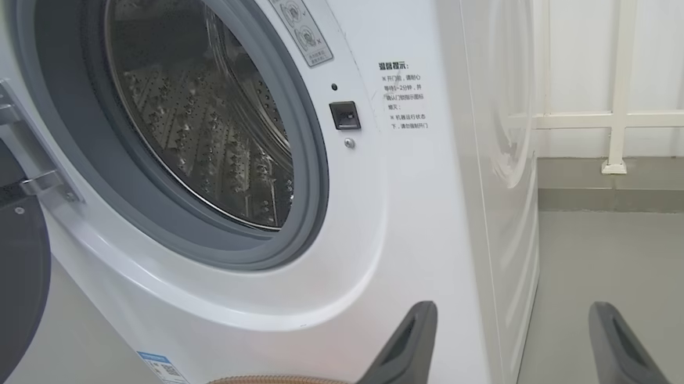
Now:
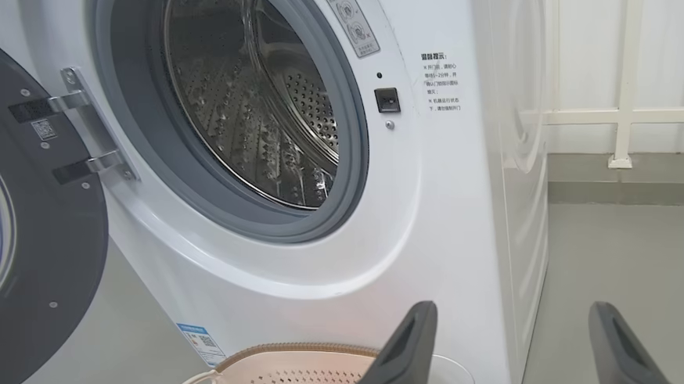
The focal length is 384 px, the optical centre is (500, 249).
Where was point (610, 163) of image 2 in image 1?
[604, 169]
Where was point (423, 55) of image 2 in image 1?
[381, 65]
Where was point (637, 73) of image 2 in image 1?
[631, 76]
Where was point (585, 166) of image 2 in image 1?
[578, 172]
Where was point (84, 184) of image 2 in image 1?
[18, 209]
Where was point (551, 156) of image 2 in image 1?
[541, 160]
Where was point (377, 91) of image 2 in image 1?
[333, 105]
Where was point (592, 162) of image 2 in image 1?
[585, 167]
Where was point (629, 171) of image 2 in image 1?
[623, 177]
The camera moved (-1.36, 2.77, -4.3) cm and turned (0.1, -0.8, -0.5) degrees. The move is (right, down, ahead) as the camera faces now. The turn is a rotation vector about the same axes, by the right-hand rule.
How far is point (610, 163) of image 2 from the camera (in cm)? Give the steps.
Match in image 1: (604, 169)
Lens distortion: small
Corrected for the turn = (604, 169) rotated by (-0.1, 0.8, 0.5) degrees = (610, 170)
Parallax in y = 170 − 163 = 7 px, too small to triangulate
Depth by eye ≈ 106.1 cm
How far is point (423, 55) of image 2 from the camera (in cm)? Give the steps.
Match in image 1: (381, 65)
Lens distortion: small
Corrected for the turn = (381, 65) rotated by (-0.1, 0.8, 0.5) degrees = (389, 66)
Parallax in x = 389 − 423 = -34 px
Pixels from centre = 389 − 500 = -111 px
Depth = (focal length × move right − pixels from centre × move ahead) ÷ parallax = (384 × (-1.36) − (-111) × (-4.3)) ÷ (-34) = (-522.24 − 477.3) ÷ (-34) = -999.54 ÷ (-34) = 29.4 cm
